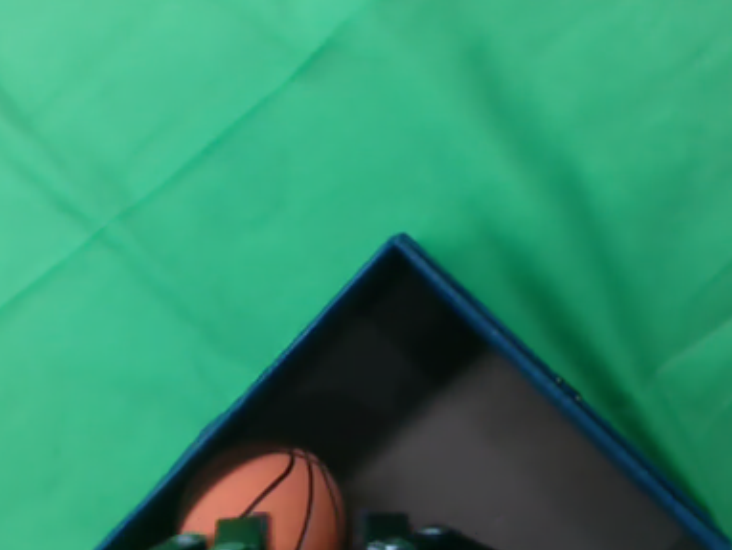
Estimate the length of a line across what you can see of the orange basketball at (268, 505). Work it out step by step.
True span: about 5.3 cm
Edge pixels: (187, 511), (340, 500)
Span in pixels = sqrt((340 - 187)^2 + (511 - 500)^2) = 153 px
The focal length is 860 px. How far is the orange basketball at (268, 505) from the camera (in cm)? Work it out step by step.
Distance from the camera = focal length * true span / span in pixels = 860 * 5.3 / 153 = 29.8 cm
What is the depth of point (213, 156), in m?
0.356
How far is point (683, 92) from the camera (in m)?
0.328
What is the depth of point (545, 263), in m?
0.333
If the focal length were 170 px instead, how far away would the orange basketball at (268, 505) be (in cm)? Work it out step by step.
Distance from the camera = focal length * true span / span in pixels = 170 * 5.3 / 153 = 5.9 cm
